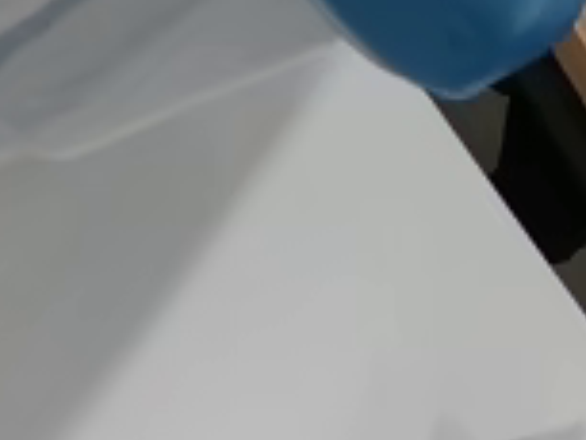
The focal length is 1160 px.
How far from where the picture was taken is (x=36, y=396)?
345 millimetres

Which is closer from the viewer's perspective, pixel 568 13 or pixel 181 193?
pixel 568 13

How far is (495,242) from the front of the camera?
60.9cm

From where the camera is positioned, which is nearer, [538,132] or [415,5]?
[415,5]

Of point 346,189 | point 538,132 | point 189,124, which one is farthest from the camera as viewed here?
point 538,132

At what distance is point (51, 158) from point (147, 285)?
5.5 cm

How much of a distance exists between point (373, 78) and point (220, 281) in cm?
18.5

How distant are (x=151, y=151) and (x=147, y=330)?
7.2 cm

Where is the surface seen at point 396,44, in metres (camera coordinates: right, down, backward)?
(0.011, -0.019, -0.124)

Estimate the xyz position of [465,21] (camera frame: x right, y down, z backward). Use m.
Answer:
(0.018, -0.021, -0.121)

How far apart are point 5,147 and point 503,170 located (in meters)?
1.48

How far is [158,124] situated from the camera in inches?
17.05

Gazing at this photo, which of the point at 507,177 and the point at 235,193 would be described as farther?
the point at 507,177

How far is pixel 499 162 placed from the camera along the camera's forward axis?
1798 mm

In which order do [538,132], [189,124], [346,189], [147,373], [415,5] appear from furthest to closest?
[538,132] → [346,189] → [189,124] → [147,373] → [415,5]

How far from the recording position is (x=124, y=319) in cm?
38.4

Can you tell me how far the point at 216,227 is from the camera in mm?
438

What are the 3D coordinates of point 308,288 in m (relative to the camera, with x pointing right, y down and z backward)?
(0.006, 0.028, -0.469)

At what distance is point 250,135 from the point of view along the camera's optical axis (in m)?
0.48

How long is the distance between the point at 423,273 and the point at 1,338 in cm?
24.8

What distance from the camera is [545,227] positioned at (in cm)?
175.0

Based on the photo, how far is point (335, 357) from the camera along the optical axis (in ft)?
1.53
